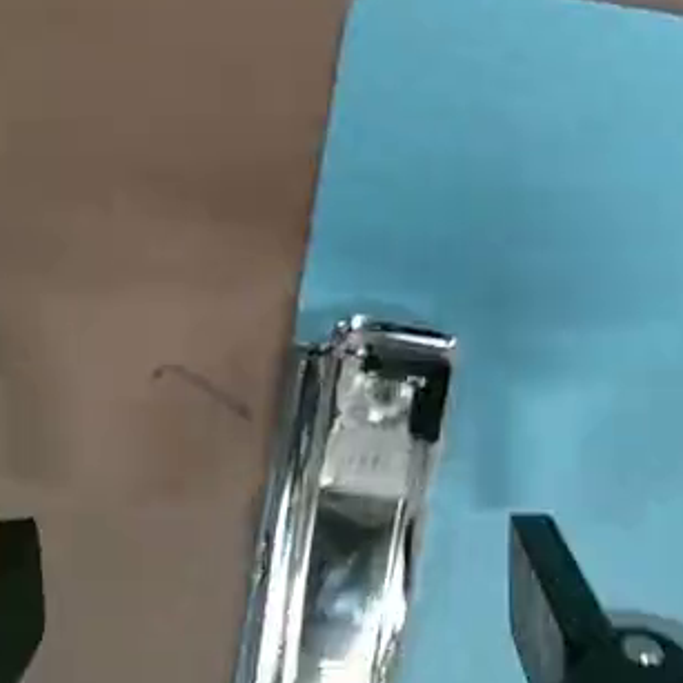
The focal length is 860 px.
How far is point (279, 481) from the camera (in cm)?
16.1
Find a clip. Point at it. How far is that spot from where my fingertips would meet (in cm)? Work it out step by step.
Where the fingertips would meet: at (282, 528), depth ≈ 15.6 cm
Clip: at (361, 526), depth ≈ 16.0 cm
Ahead = object depth - fingertip depth = 16.0 - 15.6 = 0.4 cm
Right of the fingertips ≈ 1.4 cm
Down from the fingertips ≈ 0.1 cm
Total distance = sqrt(ahead^2 + right^2 + down^2) = sqrt(0.4^2 + 1.4^2 + 0.1^2) = 1.5 cm
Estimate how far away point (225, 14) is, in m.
0.148
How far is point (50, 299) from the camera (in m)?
0.157
